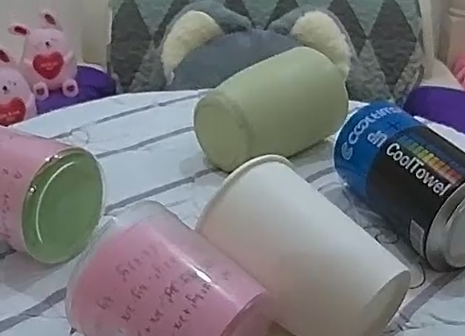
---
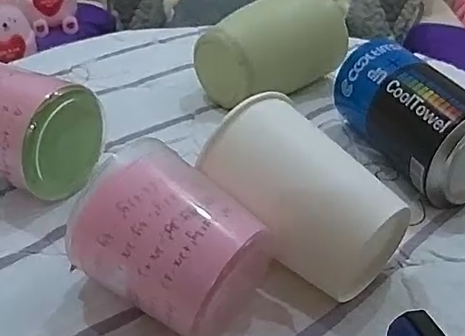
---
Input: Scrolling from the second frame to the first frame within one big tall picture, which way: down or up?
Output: Up.
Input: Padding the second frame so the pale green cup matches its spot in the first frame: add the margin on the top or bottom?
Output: Top.
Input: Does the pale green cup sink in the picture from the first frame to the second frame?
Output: No.
